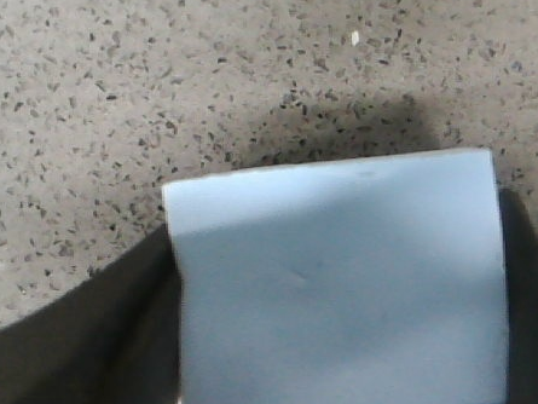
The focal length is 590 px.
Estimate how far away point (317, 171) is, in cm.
10.5
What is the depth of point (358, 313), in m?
0.102
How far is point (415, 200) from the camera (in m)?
0.104
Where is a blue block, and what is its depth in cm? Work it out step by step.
Position in the image: (337, 298)
Opposite edges: (182, 329), (507, 299)
Span in the image = sqrt((507 - 182)^2 + (329 - 299)^2) = 326 px
Physical span: about 5.6 cm
Distance from the camera = focal length * physical span / span in the image = 590 * 5.6 / 326 = 10.1 cm
